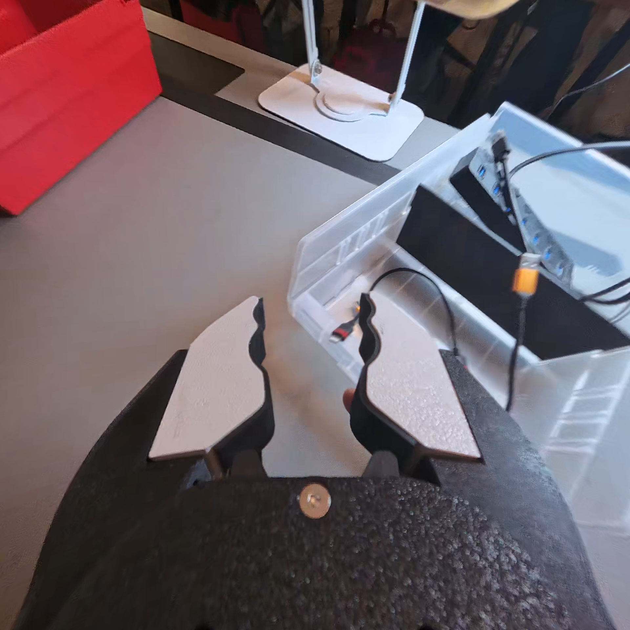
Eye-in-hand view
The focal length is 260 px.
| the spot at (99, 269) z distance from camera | 26.0 cm |
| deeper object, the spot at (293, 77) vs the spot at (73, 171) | the spot at (293, 77) |
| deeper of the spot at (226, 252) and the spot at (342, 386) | the spot at (226, 252) |
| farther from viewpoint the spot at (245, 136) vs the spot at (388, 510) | the spot at (245, 136) |
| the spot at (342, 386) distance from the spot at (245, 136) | 35.6 cm |
